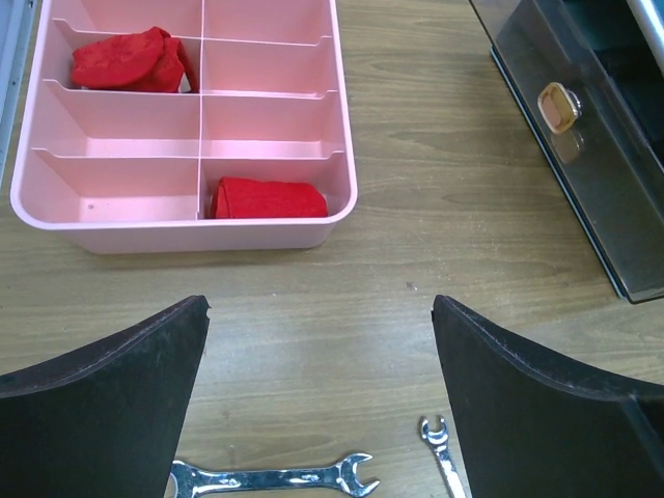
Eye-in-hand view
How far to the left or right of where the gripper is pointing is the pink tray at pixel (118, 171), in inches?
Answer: 6.5 in left.
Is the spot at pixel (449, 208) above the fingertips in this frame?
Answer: Yes.
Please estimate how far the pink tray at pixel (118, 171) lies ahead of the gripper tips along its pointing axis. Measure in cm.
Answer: 17.6 cm.
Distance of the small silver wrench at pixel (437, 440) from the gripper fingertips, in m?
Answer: 0.255 m.
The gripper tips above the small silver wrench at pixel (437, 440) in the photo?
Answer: Yes.
